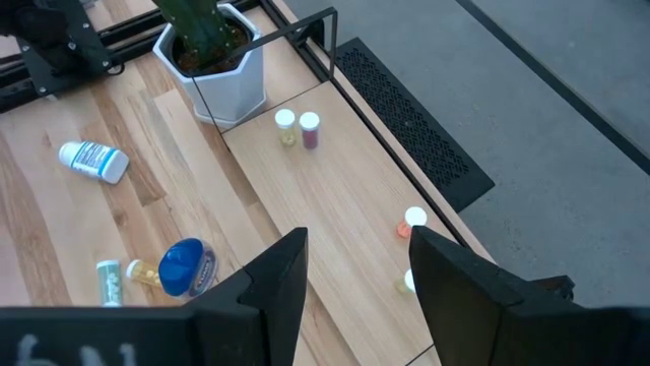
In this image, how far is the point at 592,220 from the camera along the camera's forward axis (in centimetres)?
140.5

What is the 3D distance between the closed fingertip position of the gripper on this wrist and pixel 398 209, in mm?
365

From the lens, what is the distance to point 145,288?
45.8 centimetres

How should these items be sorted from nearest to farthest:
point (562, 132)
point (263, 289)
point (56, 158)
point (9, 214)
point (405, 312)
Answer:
point (263, 289)
point (405, 312)
point (9, 214)
point (56, 158)
point (562, 132)

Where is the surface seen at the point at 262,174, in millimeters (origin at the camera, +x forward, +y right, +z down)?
(479, -94, -16)

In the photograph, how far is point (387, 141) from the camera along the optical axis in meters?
0.542

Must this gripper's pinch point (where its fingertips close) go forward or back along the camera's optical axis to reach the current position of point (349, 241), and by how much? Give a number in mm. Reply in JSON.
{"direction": "forward", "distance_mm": 335}

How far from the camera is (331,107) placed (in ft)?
1.730

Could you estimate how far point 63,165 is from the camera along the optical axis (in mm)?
526

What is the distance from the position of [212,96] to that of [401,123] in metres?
0.571

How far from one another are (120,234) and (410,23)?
1.861m

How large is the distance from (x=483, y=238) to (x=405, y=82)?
2.784 feet

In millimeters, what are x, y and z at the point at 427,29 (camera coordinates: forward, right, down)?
(1840, 563, -873)

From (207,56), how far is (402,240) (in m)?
0.362

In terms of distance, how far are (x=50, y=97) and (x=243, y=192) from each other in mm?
401

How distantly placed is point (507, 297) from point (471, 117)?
172.5 cm

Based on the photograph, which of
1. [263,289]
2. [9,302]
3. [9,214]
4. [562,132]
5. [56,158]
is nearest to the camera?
[263,289]

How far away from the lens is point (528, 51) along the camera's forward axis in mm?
1793

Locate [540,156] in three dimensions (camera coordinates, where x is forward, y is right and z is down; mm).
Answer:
(1529, 1003, -136)

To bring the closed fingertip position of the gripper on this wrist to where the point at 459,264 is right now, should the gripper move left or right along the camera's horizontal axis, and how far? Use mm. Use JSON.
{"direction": "right", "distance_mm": 20}

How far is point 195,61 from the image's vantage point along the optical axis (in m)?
0.449

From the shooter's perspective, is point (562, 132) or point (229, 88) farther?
point (562, 132)

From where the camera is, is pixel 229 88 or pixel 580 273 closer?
pixel 229 88

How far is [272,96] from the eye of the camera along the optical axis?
58.2 cm

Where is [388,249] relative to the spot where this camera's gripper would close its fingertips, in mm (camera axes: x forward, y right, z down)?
(332, 72, 68)

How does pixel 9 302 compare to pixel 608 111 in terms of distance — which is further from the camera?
pixel 608 111

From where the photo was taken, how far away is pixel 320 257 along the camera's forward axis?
17.12 inches
